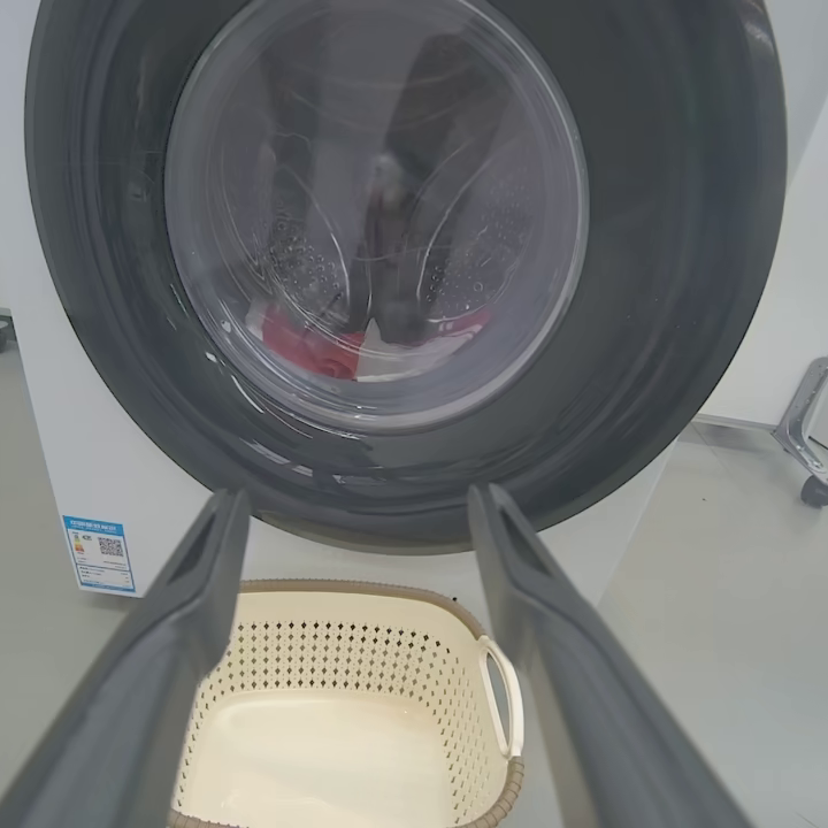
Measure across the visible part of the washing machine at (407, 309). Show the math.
Actual size ≈ 51.6 cm
Edge pixels: (13, 309), (753, 309)
Size in the image = 753 - 13 = 740 px
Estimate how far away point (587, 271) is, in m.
0.39
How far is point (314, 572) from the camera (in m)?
0.57
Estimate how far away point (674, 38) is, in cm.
30.0
